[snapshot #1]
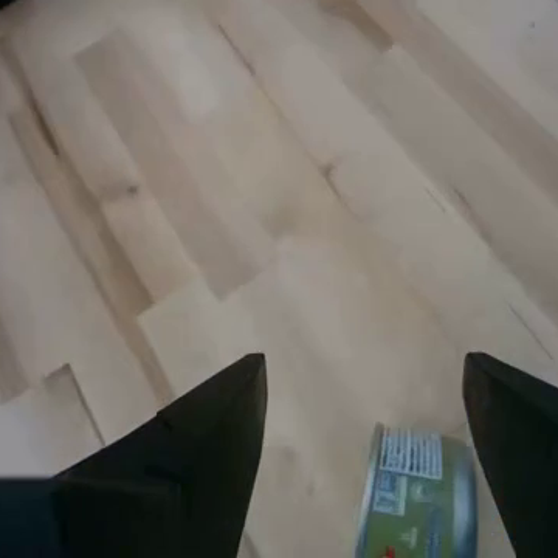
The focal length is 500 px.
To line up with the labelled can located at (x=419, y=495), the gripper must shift right.
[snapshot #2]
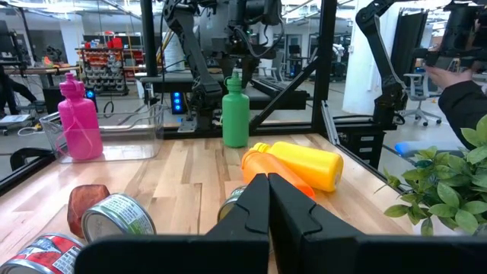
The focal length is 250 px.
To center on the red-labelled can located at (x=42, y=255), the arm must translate left.
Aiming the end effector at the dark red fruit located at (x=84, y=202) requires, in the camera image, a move down.
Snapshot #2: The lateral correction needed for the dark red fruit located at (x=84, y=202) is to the left.
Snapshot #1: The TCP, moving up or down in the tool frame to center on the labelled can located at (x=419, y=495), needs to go 9.7 centimeters down.
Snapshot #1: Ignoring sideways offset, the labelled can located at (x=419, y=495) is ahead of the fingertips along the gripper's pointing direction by 6.8 centimeters.
